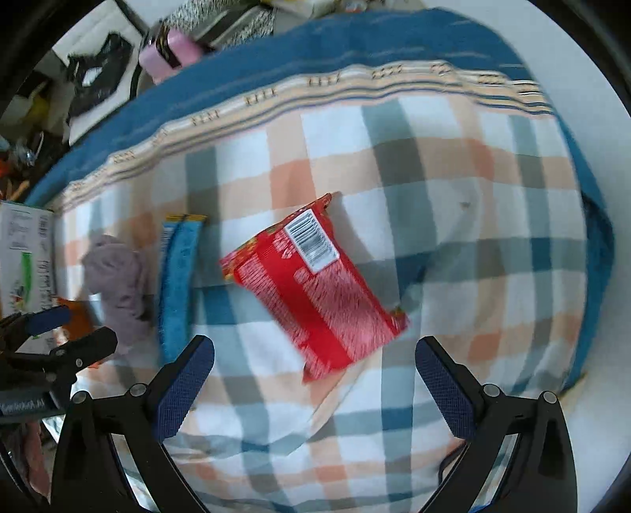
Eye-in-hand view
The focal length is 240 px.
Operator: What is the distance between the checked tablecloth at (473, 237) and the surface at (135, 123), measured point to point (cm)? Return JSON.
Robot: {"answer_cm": 33.3}
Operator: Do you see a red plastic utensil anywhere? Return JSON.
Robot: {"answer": false}
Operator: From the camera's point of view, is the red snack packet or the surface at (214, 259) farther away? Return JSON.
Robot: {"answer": "surface at (214, 259)"}
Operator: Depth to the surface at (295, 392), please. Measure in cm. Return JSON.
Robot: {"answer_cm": 16.7}
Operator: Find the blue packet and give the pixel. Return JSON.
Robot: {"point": [177, 284]}
